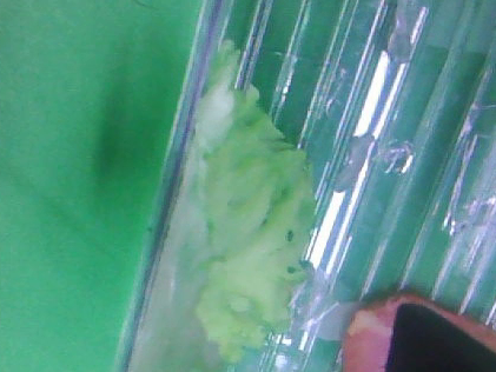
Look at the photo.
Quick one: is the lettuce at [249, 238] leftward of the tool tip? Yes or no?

No.

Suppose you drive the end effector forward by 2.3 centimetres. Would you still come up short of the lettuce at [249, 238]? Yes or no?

Yes.

